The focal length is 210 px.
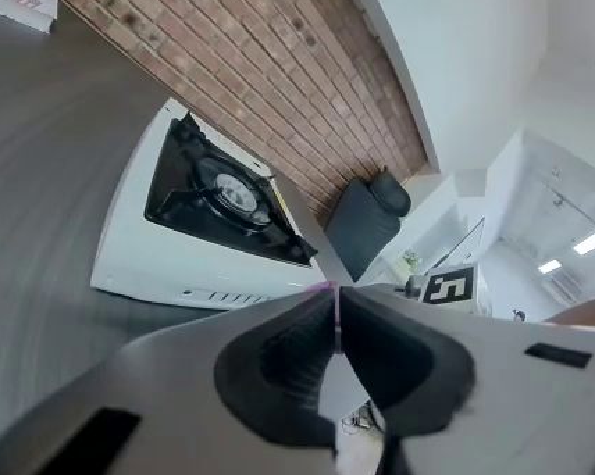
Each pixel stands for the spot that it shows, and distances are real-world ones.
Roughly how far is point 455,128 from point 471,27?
1.808 ft

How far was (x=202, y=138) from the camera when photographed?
269 mm

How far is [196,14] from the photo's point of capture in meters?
0.37

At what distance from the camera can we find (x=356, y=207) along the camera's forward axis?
1020mm

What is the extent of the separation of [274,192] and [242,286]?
244mm

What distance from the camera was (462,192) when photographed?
4.105ft

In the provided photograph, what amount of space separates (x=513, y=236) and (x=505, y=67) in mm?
4885

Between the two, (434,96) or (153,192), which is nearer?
(153,192)

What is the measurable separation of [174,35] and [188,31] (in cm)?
4.4

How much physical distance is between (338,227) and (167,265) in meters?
0.94

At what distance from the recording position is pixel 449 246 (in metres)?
2.09

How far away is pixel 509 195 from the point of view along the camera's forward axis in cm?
216.0

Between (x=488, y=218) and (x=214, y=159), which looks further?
(x=488, y=218)

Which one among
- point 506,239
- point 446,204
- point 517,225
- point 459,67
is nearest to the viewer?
point 459,67

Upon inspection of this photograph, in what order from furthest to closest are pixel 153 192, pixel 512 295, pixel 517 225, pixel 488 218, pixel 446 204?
pixel 512 295, pixel 517 225, pixel 488 218, pixel 446 204, pixel 153 192

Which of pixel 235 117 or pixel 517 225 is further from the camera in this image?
pixel 517 225

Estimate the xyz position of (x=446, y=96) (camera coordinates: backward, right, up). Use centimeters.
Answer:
(-68.6, 70.4, 64.3)

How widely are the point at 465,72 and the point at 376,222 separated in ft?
3.05

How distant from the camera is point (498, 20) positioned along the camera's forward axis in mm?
383

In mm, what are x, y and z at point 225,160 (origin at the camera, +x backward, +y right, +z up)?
(-306, -114, 114)

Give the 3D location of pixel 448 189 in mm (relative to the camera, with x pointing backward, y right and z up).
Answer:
(-1186, 1028, 288)

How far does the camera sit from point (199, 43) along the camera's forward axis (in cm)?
44.2

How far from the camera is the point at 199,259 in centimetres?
16.9
